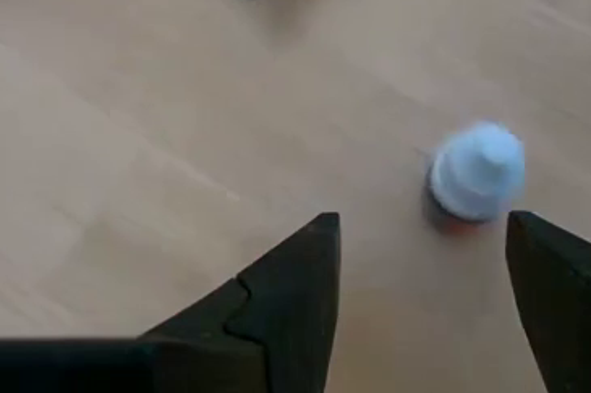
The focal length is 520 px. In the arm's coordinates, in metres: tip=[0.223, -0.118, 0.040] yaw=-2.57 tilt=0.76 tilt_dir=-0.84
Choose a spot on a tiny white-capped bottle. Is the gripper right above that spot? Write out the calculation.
Tiny white-capped bottle: at (476, 173)
Where the gripper would land: (429, 256)
Error right in the image: about 0.013 m
Error up in the image: about 0.016 m
Image right, in the arm's axes = (cos(yaw), sin(yaw)) = (cos(-2.57), sin(-2.57)) = (-0.841, -0.541)
Image up, in the arm's axes = (-sin(yaw), cos(yaw)) = (0.541, -0.841)
Move = error right * image right + error up * image up = 0.013 * (-0.841, -0.541) + 0.016 * (0.541, -0.841) = (-0.002, -0.020) m
New position = tip + move = (0.223, -0.118) + (-0.002, -0.020) = (0.221, -0.138) m
Distance to move = sqrt((-0.002)^2 + (-0.020)^2) = 0.02010 m
Lined up (within 0.02 m)? 0.02010 >= 0.02, so no
